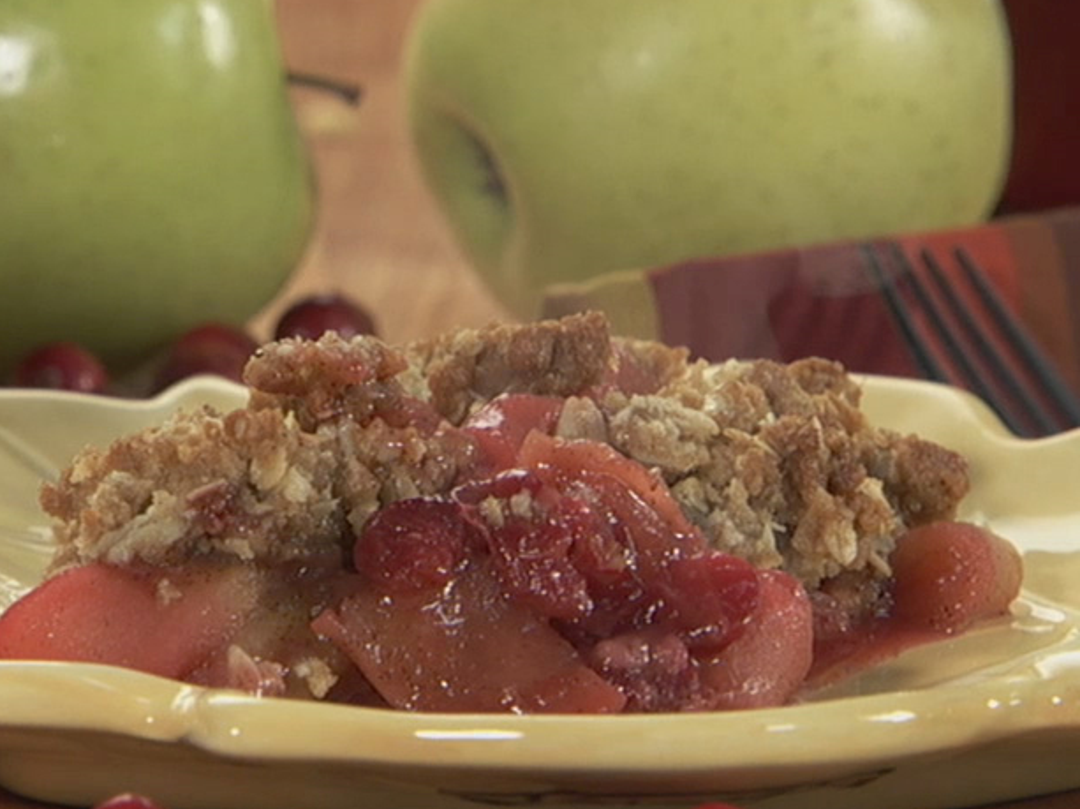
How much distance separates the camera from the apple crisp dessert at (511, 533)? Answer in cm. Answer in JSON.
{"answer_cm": 48.4}
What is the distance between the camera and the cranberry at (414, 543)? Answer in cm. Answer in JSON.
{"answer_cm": 48.1}
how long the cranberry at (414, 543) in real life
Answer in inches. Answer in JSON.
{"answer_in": 0.6}
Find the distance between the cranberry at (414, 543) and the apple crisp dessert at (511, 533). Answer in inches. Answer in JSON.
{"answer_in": 0.4}
